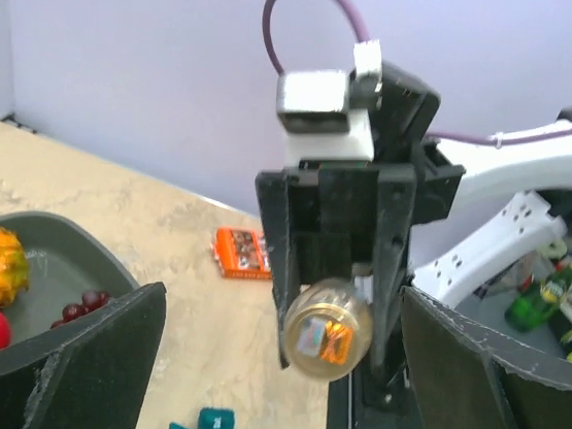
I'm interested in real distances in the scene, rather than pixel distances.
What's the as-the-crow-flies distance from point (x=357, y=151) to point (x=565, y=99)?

0.593 m.

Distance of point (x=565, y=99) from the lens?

0.653 m.

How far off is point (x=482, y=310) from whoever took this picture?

0.818 m.

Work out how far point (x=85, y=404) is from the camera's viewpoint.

0.093 m.

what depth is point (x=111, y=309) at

0.113 m.

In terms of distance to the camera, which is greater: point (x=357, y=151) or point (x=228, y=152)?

Point (x=228, y=152).

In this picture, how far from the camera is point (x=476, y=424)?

0.081 m.

